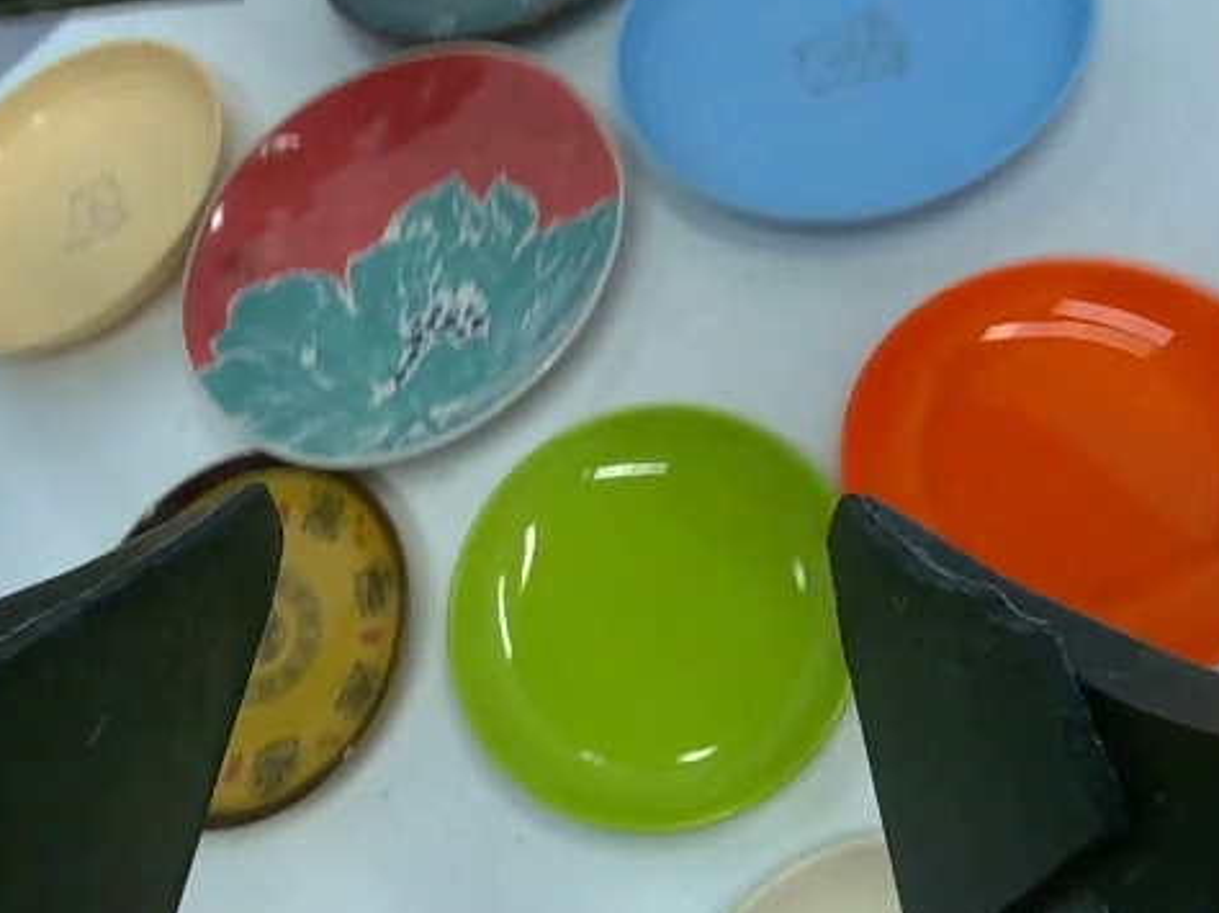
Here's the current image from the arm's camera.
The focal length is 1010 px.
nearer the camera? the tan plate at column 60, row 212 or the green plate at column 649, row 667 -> green plate
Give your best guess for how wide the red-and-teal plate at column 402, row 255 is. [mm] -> 208
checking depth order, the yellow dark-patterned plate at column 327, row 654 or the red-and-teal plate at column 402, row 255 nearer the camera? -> yellow dark-patterned plate
